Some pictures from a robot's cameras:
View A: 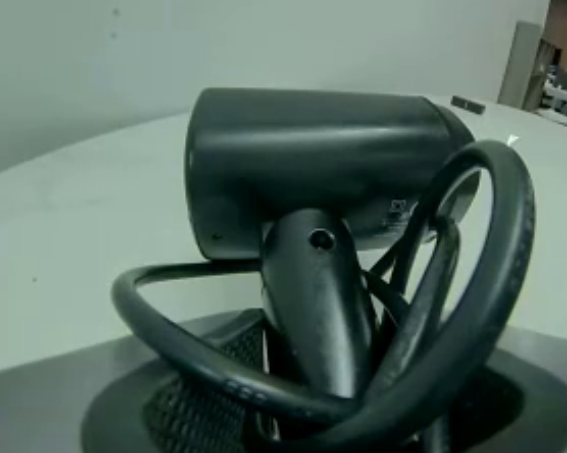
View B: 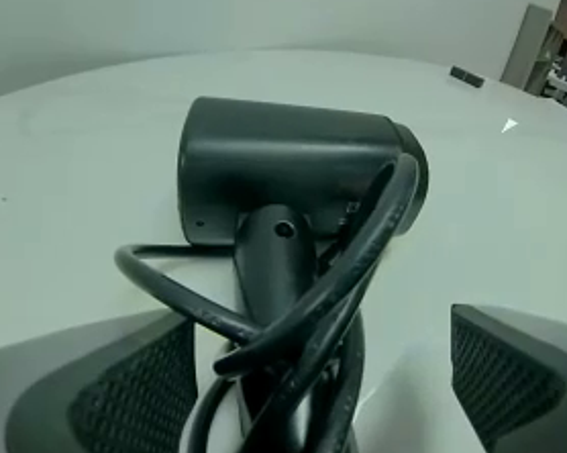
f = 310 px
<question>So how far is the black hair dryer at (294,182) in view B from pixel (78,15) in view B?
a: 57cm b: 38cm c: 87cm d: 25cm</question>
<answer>b</answer>
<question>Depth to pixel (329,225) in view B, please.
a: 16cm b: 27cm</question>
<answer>a</answer>
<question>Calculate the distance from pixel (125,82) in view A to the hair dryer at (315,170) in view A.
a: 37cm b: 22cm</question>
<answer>a</answer>
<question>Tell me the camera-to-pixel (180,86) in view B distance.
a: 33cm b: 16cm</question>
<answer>a</answer>
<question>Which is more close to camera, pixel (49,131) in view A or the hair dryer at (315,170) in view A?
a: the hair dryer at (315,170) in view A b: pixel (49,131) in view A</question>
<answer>a</answer>
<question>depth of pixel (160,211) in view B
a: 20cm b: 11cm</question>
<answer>a</answer>
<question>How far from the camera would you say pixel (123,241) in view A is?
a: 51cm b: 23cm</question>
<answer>b</answer>
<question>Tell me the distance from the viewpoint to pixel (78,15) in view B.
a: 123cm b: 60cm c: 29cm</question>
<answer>c</answer>
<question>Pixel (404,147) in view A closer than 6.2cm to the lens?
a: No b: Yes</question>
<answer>a</answer>
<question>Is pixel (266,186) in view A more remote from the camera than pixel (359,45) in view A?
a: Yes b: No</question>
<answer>b</answer>
